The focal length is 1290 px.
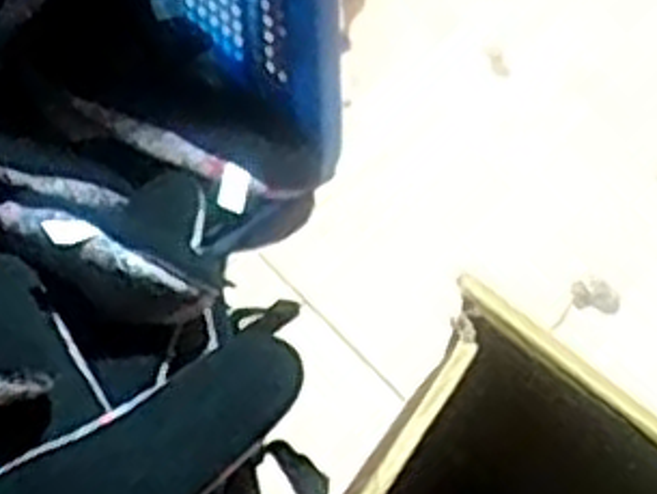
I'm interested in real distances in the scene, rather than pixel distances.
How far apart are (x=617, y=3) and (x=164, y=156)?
0.517 m

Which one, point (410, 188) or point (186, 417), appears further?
point (410, 188)

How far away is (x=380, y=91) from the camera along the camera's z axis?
116.7cm

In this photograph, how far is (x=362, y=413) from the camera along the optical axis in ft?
3.280

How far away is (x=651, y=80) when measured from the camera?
3.836ft

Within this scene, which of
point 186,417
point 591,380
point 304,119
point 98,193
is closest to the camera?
point 591,380

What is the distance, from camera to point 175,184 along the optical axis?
992 mm

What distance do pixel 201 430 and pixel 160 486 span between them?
3.9cm

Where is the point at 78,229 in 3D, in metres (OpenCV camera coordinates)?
(-0.157, -0.011, 0.799)

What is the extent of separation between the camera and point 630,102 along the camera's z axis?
3.689ft

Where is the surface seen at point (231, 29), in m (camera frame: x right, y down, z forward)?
(-0.081, -0.182, 1.079)

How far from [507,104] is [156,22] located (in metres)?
0.319

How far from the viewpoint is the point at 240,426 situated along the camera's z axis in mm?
728

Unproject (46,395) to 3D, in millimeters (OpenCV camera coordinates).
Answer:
(-168, 88, 755)

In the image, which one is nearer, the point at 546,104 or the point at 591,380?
the point at 591,380

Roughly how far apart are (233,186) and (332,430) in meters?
0.205

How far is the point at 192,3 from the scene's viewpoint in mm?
1086

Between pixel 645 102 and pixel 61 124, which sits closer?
pixel 61 124

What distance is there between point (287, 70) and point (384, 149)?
13.5cm

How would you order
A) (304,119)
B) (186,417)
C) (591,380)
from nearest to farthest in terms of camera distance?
(591,380) → (186,417) → (304,119)

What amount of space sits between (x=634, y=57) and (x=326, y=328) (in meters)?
0.408

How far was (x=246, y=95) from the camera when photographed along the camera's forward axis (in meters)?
1.106

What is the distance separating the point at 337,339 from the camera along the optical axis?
1016 millimetres
